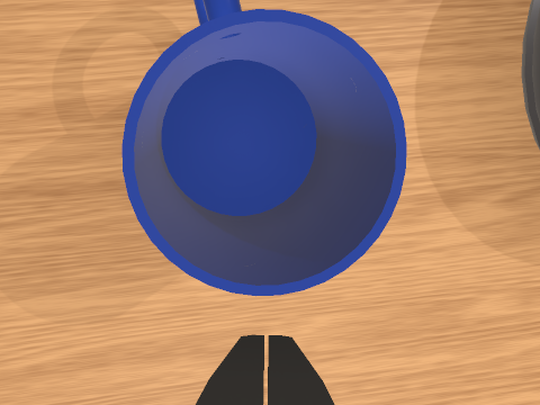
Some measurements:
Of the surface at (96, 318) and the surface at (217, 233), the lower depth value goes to the surface at (217, 233).
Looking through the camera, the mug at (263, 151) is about 0.246 meters away.
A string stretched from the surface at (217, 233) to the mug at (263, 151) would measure 0.057 meters.
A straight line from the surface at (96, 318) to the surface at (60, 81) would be 0.108 meters long.
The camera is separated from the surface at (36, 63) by 0.232 meters.
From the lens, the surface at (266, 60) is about 0.226 meters away.
